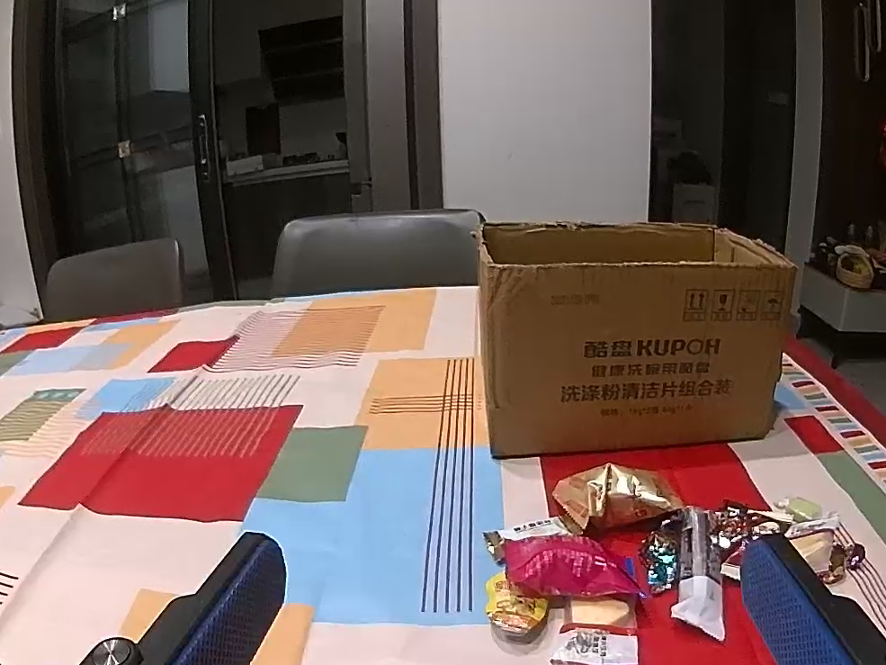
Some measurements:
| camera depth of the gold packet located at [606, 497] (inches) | 13.1 |
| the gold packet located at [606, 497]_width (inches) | 1.6 |
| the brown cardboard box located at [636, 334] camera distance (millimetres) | 380 |
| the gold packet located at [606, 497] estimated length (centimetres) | 6.5 |
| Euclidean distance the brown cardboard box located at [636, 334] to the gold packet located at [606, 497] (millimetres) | 118 |
